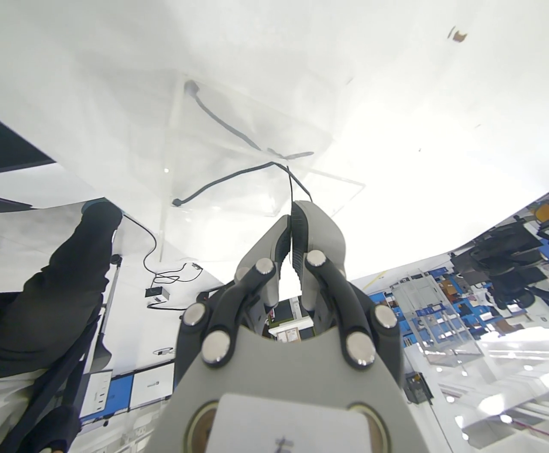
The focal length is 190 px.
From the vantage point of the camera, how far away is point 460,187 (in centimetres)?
23.7

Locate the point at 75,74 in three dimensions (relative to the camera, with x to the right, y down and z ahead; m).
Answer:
(-0.081, -0.052, 0.071)

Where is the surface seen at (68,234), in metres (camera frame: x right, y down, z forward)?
(-1.135, 0.113, 0.977)

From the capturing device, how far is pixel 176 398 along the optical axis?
49mm

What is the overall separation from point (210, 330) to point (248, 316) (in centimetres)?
1.4

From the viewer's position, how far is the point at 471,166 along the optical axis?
0.667 feet

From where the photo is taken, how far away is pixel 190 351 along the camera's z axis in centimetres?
6.1

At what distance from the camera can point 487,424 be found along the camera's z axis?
3934mm

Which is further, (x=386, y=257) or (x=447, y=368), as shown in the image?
(x=447, y=368)

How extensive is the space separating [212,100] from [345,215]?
0.174 m

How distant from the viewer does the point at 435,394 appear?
4081 mm

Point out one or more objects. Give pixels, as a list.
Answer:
- zip tie (232, 175)

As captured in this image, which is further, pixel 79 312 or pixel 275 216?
pixel 79 312

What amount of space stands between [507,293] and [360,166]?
12.894 feet

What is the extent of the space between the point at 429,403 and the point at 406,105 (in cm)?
633.6

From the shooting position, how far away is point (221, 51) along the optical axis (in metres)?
0.078

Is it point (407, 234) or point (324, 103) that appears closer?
point (324, 103)

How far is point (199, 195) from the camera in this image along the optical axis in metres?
0.136
